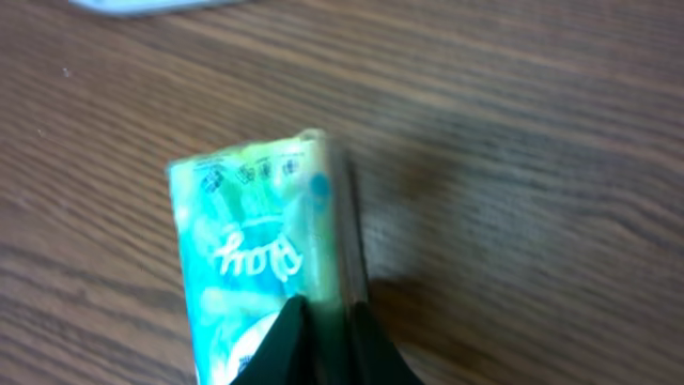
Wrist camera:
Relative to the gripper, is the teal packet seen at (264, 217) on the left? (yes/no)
yes
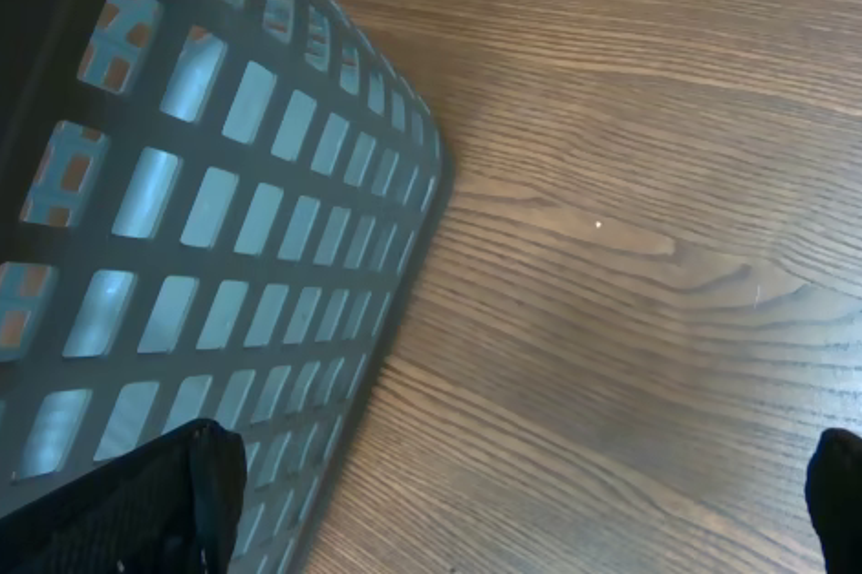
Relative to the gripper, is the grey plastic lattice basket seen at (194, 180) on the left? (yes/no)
yes
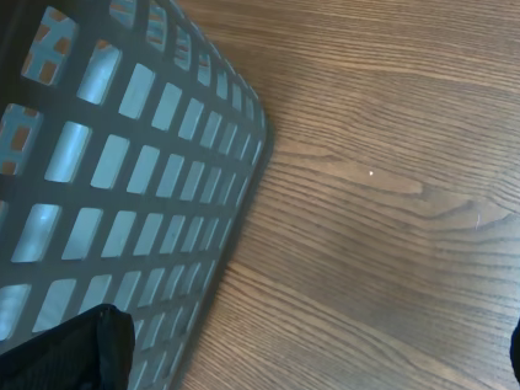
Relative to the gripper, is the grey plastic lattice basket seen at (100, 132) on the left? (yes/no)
yes
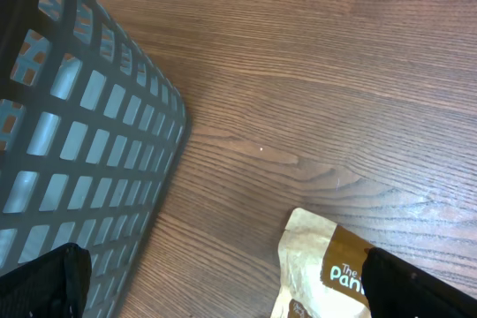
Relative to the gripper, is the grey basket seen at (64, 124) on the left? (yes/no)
yes
